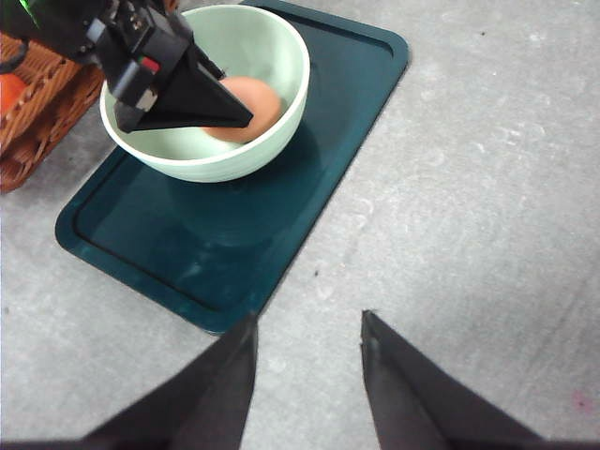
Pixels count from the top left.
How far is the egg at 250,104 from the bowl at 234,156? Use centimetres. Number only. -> 5.1
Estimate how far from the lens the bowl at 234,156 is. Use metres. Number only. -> 0.239
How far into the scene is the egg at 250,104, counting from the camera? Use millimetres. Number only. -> 272
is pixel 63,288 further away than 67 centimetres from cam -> No.
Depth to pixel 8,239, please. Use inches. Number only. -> 11.9
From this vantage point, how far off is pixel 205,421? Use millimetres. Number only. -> 78
